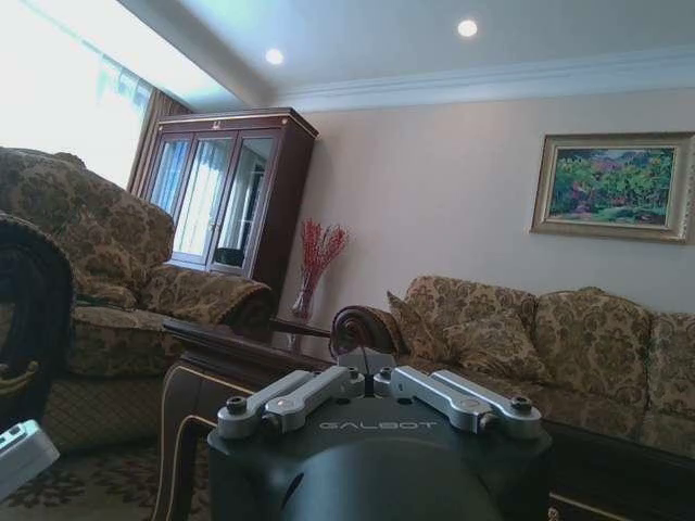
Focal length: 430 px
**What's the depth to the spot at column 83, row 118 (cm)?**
361.8 cm

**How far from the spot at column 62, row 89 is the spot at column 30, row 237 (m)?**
3.111 m

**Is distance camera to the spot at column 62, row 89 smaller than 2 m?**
no

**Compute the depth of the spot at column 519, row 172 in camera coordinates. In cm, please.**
280.0 cm

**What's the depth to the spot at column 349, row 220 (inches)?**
131.3 in

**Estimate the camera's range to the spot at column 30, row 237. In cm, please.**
107.7 cm

